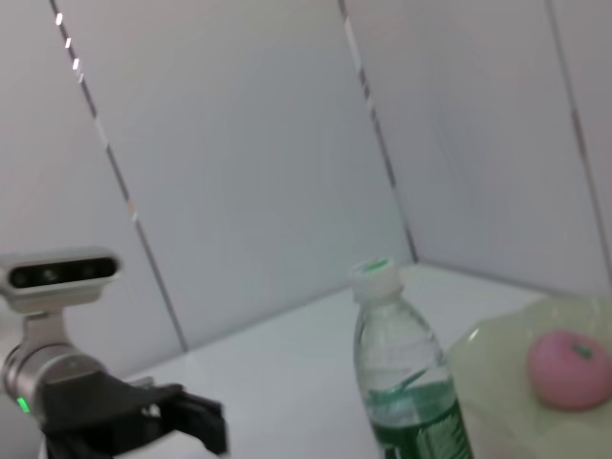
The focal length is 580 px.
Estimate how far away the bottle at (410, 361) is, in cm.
36.1
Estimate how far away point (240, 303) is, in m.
0.90
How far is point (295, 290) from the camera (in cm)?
92.8
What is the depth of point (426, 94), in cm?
77.9
